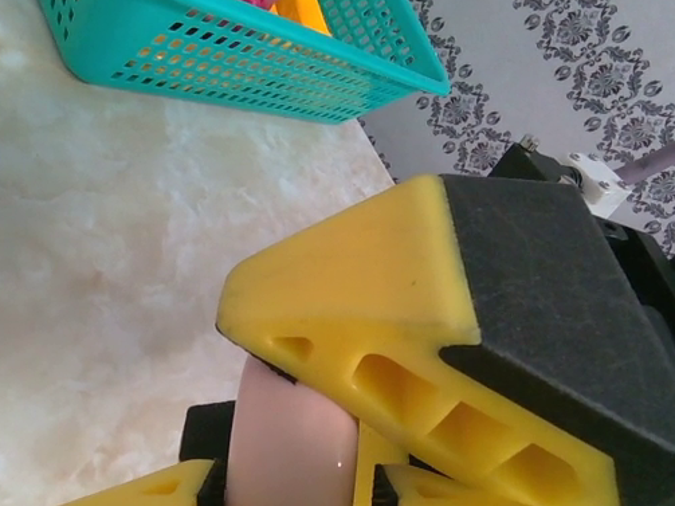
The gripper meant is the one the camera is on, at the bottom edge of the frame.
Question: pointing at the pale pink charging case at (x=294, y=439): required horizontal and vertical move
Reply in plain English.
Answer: To line the gripper up with the pale pink charging case, it should move 0.0 in left and 0.7 in up.

